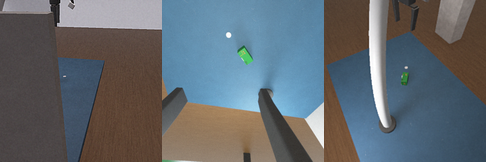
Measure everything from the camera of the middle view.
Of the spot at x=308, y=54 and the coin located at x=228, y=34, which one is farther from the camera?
spot at x=308, y=54
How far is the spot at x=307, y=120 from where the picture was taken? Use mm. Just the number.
733
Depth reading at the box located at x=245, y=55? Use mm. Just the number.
390
